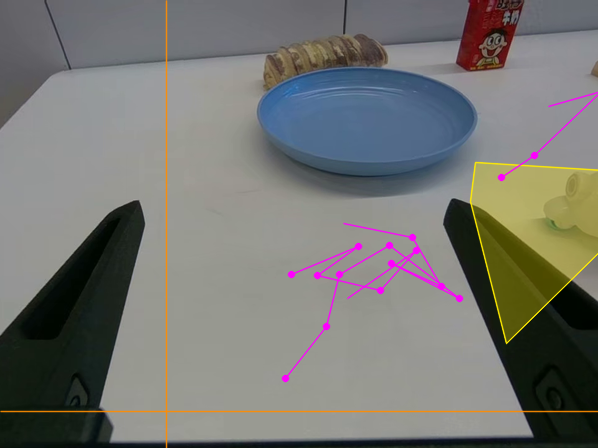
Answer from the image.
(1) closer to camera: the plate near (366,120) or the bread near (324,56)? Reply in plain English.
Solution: The plate is in front.
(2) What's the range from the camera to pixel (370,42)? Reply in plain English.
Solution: 49.6cm or so.
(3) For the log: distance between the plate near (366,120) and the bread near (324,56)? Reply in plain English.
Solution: Close to 11.7cm.
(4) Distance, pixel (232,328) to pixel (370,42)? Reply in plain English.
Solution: 40.8cm
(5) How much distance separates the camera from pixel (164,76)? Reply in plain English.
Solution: I'd estimate 53.2cm.
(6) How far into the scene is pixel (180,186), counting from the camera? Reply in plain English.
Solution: It's 33.5cm away.
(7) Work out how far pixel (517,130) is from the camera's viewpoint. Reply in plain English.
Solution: About 39.7cm from the camera.
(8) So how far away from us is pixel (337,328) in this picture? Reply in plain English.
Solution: It's 22.7cm away.
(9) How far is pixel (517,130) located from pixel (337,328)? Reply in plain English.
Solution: ~29.1cm
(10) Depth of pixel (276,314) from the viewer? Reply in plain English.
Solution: Roughly 23.4cm.
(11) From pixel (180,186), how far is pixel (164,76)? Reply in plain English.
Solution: Straight line: 27.3cm.
